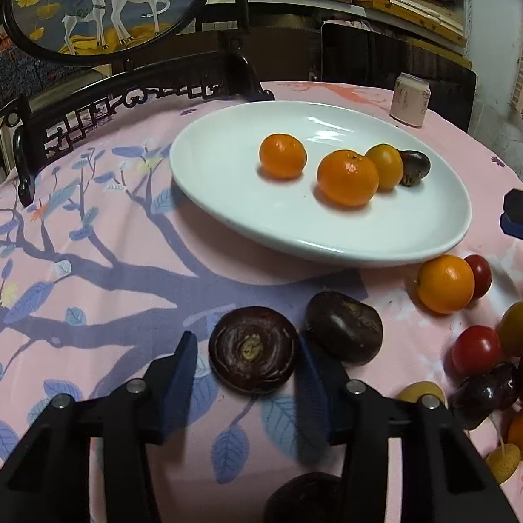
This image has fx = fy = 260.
How wide do my fingers need to spread to hold the dark round fruit at pixel x=252, y=342? [metres] -> 0.039 m.
Of the dark round fruit at pixel x=252, y=342 and the can at pixel x=409, y=104, which sits deeper in the scene? -> The can.
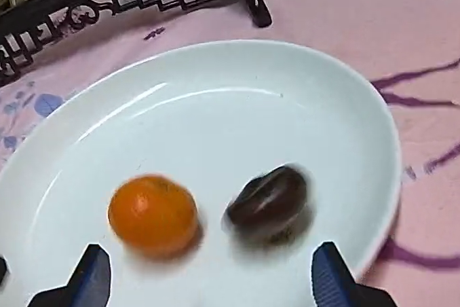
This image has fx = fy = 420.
How wide do my fingers need to spread to hold the orange at pixel x=150, y=212? [metres] -> 0.047 m.
Of the white plate at pixel x=210, y=117 and the orange at pixel x=150, y=212, which sits deeper in the scene? -> The white plate.
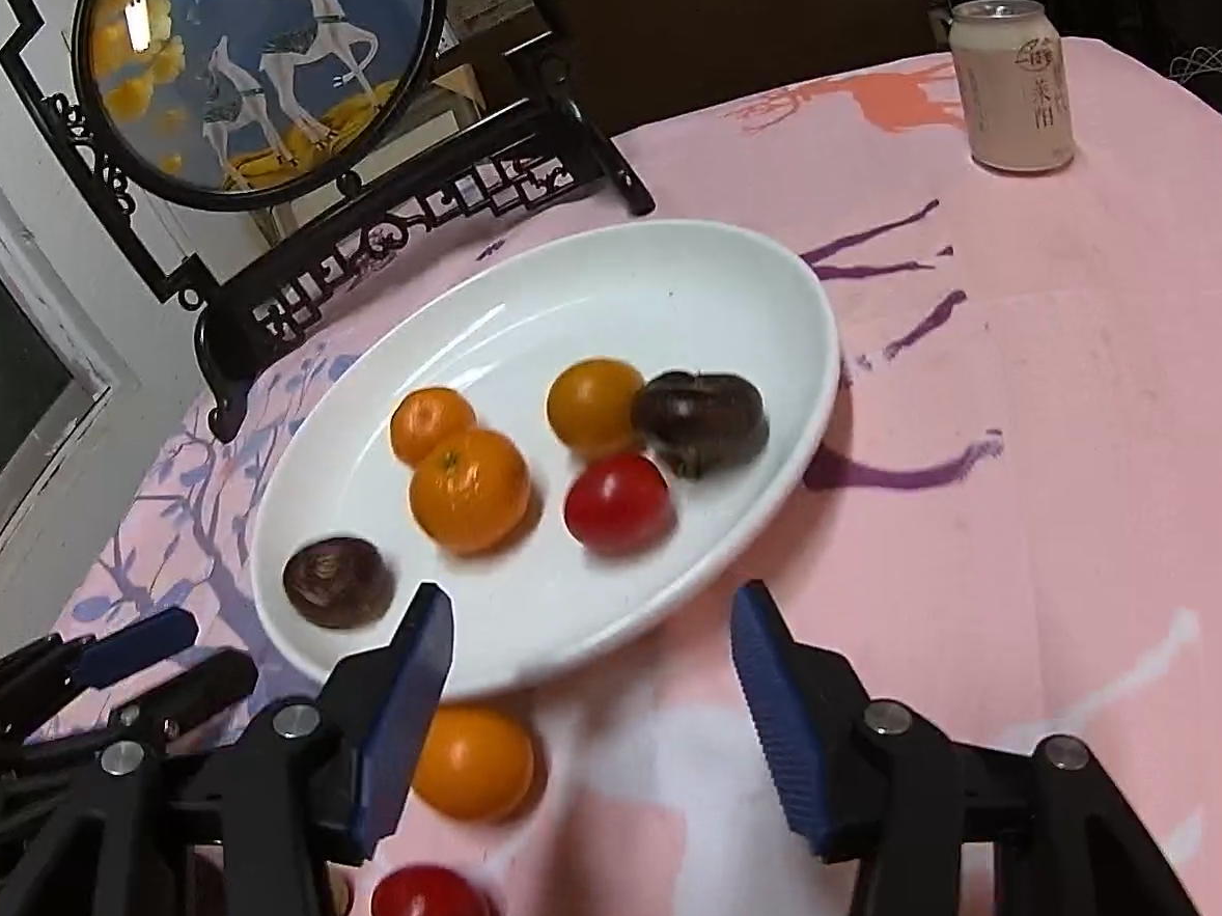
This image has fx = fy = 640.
How wide do my fingers need to spread to hold the red tomato at pixel x=618, y=508? [metres] -> 0.033 m.
Of the cream can at pixel x=1005, y=45 and the red tomato at pixel x=618, y=508, which sits deeper in the scene? -> The cream can.
